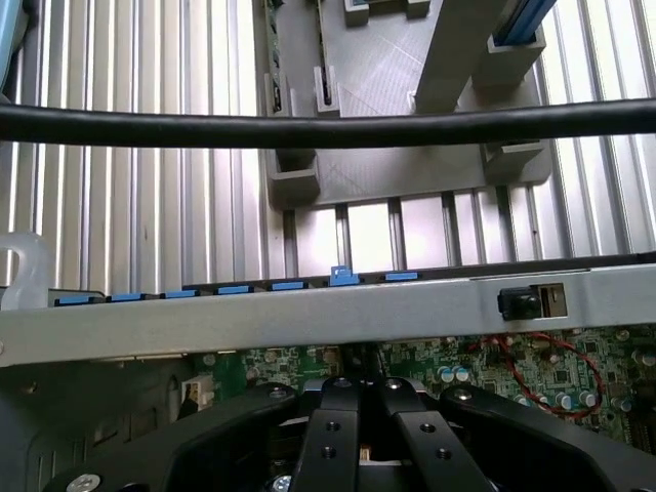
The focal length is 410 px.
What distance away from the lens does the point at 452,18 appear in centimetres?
20.2

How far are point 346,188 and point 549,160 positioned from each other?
151 millimetres

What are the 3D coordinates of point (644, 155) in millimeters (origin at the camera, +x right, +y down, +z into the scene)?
(233, -70, 293)

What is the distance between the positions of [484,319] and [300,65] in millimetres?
262

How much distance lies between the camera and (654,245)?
283mm

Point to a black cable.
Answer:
[309,127]

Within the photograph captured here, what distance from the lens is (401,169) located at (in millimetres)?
297

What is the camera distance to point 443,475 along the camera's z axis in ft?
0.229

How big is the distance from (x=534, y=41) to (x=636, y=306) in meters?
0.219

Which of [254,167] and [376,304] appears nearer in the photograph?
[376,304]

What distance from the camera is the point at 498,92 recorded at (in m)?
0.300

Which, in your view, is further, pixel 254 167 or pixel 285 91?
pixel 254 167

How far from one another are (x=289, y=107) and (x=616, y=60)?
0.828ft

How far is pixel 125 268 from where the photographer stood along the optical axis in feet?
0.995

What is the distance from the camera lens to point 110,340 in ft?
0.405

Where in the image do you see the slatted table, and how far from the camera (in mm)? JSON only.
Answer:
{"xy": [124, 205], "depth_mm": 311}

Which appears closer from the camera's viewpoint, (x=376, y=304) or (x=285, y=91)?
(x=376, y=304)

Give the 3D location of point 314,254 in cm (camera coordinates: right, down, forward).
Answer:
(-1.0, 0.3, 29.7)

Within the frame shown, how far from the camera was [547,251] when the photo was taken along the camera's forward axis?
28.8 cm
